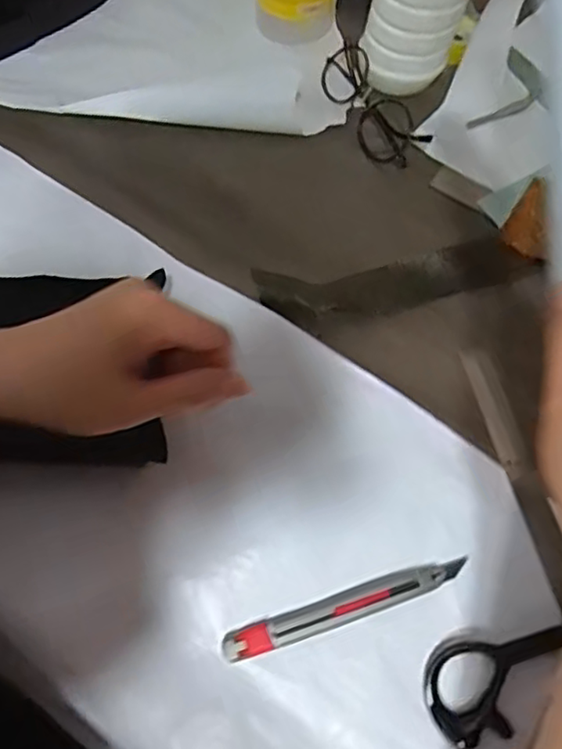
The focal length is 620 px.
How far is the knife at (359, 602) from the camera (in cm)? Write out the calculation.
Edge pixels: (222, 651), (465, 564)
Real size across the line of sight ≈ 15.7 cm
Size in the image = √((465 - 222)² + (651 - 564)²) = 258 px
Distance = focal length × real size / size in the image = 620 × 15.7 / 258 = 37.7 cm
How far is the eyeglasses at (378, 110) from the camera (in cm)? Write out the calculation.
Edge pixels: (326, 59), (407, 163)
Real size across the line of sight ≈ 11.7 cm
Size in the image = √((407 - 326)² + (163 - 59)²) = 132 px
Distance = focal length × real size / size in the image = 620 × 11.7 / 132 = 55.0 cm
